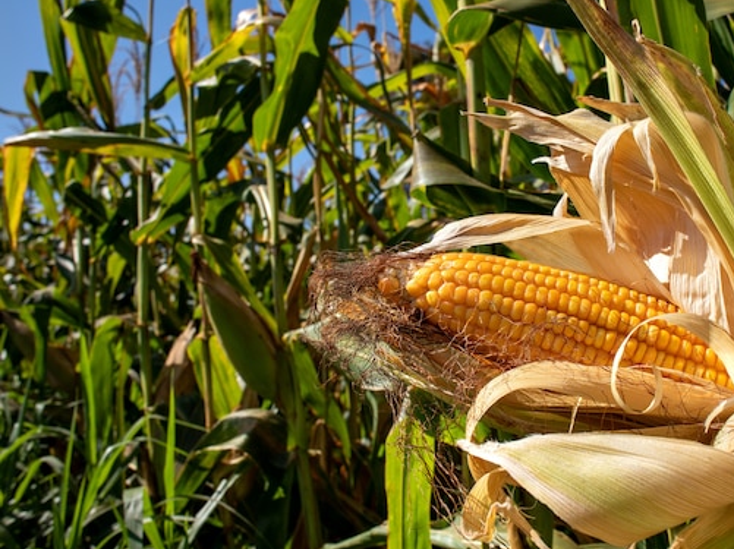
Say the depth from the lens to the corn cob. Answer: 0.555 m
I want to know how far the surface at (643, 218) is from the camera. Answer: 0.592 m
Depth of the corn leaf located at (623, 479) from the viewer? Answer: 0.495 m
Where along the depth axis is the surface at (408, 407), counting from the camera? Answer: 0.604 m
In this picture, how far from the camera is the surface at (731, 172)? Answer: 0.553 m
